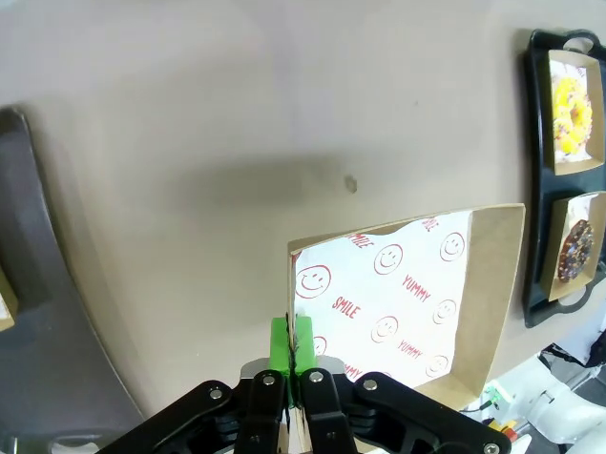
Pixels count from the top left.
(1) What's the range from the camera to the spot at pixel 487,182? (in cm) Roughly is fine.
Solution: 35 cm
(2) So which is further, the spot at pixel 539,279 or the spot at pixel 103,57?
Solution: The spot at pixel 539,279
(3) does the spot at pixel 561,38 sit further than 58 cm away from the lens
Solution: No
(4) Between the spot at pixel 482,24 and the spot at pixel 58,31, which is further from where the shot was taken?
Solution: The spot at pixel 482,24
